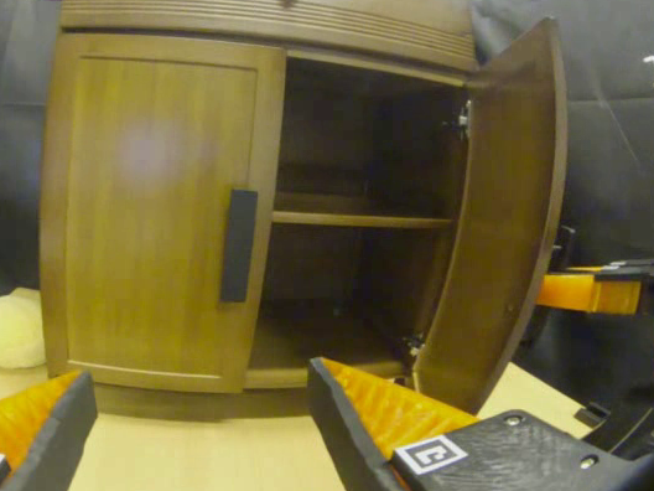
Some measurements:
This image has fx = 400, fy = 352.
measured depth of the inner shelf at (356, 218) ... 51.7 centimeters
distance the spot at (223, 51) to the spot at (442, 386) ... 57.4 centimeters
